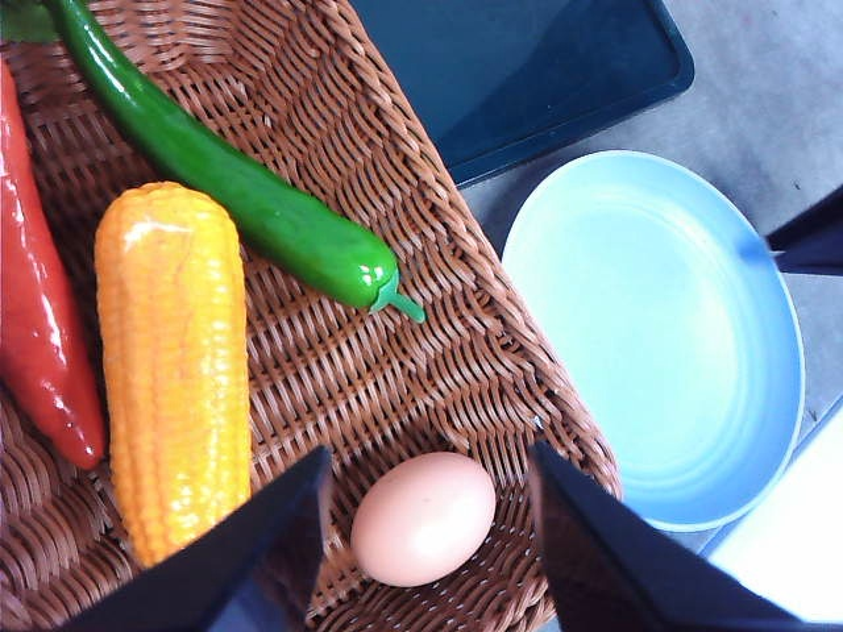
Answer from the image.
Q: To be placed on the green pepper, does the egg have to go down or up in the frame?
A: Up
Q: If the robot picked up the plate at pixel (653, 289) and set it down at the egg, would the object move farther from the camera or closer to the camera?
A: Closer
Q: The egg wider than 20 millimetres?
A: Yes
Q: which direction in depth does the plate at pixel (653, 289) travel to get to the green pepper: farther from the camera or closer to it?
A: Closer
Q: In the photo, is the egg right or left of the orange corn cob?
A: Right
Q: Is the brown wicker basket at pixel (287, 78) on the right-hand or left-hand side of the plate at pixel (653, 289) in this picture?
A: Left
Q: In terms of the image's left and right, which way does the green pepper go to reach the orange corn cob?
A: Left
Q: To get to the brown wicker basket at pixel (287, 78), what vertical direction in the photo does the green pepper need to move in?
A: Up
